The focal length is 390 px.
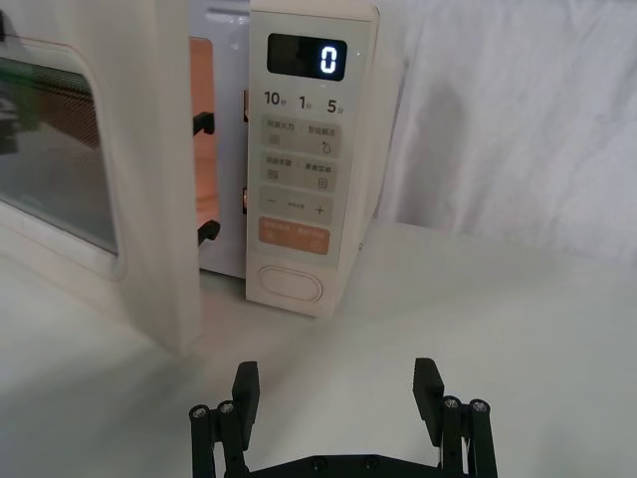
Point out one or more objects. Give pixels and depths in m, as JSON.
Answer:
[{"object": "oval button", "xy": [287, 282], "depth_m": 0.337}]

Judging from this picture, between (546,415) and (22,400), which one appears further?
(546,415)

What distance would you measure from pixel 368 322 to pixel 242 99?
0.223 metres

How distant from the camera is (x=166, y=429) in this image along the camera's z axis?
0.835 feet

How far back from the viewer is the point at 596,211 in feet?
1.865

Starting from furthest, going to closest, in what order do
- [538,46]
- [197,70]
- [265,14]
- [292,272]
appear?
1. [538,46]
2. [292,272]
3. [197,70]
4. [265,14]

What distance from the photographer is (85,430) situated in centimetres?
24.8

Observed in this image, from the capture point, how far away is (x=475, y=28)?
0.515 meters

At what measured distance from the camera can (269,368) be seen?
1.010 feet

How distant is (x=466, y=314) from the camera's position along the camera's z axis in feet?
1.292

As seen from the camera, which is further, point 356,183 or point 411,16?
point 411,16

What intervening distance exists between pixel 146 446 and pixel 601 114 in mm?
631

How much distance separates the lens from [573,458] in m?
0.265

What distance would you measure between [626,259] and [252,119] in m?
0.609

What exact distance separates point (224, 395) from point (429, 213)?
18.08 inches

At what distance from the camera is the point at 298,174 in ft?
0.950

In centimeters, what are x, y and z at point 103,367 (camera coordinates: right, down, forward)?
(-16.1, 9.5, 29.2)

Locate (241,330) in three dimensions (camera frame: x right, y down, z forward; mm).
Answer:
(-66, 77, 341)
